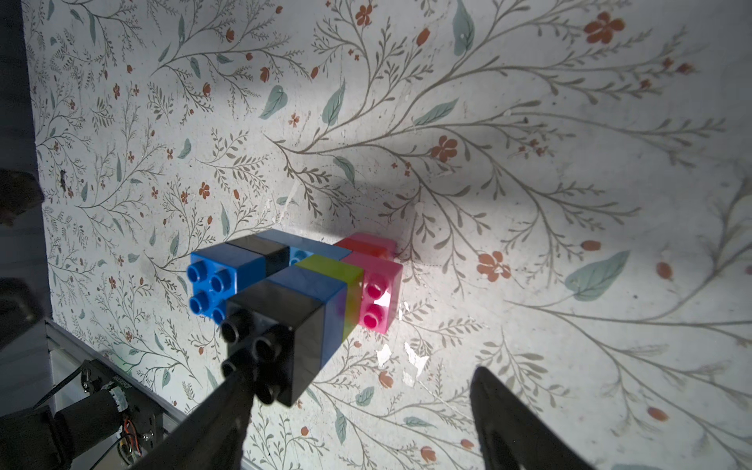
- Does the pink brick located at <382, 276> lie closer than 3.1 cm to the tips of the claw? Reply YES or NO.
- NO
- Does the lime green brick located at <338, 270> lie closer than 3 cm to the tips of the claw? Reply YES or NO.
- NO
